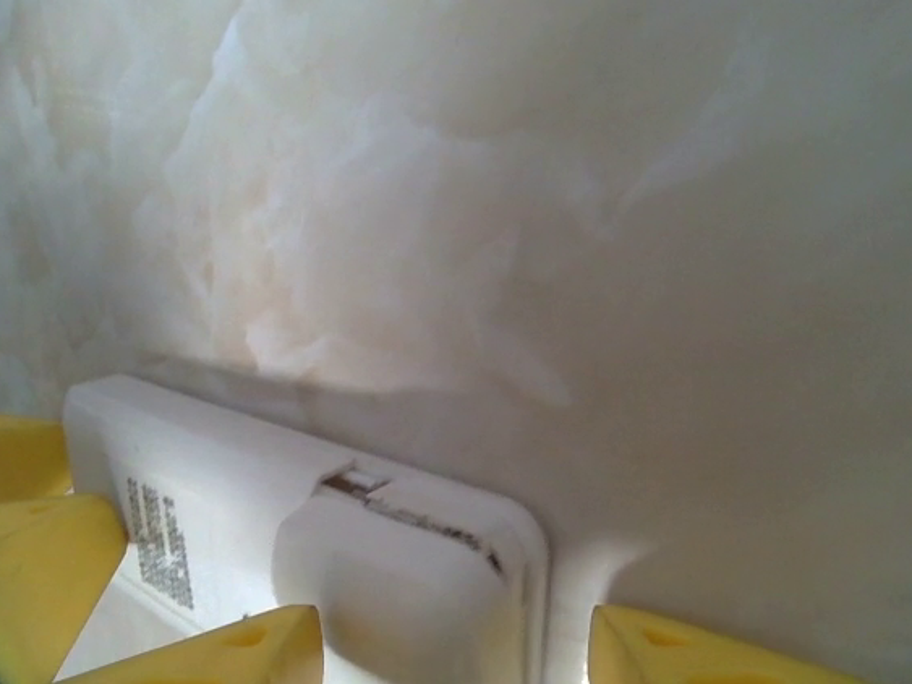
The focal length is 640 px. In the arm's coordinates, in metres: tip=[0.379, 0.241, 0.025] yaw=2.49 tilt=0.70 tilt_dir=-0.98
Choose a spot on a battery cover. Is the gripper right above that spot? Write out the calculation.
Battery cover: pixel (387, 576)
Spot straight below the gripper: (456, 636)
Gap right in the image ≈ -0.007 m
Gap up in the image ≈ 0.011 m
Image right, in the arm's axes = (cos(yaw), sin(yaw)) = (cos(2.49), sin(2.49)) = (-0.795, 0.606)
Image up, in the arm's axes = (-sin(yaw), cos(yaw)) = (-0.606, -0.795)
Move = gap right · image right + gap up · image up = -0.007 · (-0.795, 0.606) + 0.011 · (-0.606, -0.795) = (-0.001, -0.013) m
New position = tip + move = (0.379, 0.241) + (-0.001, -0.013) = (0.378, 0.228) m
Length of the move = √((-0.001)² + (-0.013)²) = 0.013 m
Lined up (within 0.02 m)? 0.013 < 0.02, so yes
